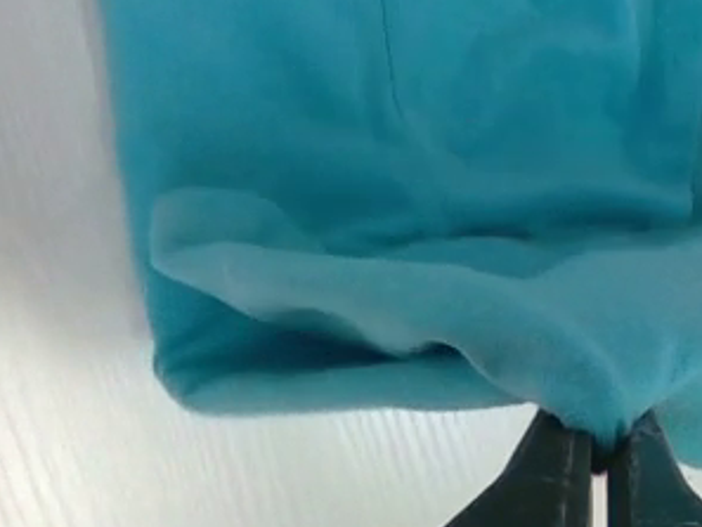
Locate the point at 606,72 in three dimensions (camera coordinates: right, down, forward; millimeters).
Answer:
(85, -64, 334)

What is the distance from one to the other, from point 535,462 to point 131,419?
0.675 ft

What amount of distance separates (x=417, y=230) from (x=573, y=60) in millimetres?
80

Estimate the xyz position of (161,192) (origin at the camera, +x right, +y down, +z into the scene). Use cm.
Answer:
(-4.8, -1.9, 29.3)

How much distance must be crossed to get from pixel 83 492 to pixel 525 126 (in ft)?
0.554

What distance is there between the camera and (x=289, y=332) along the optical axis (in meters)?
0.282

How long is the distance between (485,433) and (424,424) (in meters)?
0.024

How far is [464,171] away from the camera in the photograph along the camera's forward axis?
1.055ft

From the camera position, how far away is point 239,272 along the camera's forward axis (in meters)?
0.263

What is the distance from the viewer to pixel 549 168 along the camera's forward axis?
331mm

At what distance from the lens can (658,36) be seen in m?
0.340

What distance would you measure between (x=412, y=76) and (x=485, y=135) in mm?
31

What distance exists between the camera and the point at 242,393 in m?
0.290

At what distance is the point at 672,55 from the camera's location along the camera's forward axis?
34.0 cm

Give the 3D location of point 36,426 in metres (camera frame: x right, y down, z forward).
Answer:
(-0.080, 0.043, 0.294)

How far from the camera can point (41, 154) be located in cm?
28.4

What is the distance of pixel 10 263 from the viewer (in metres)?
0.286
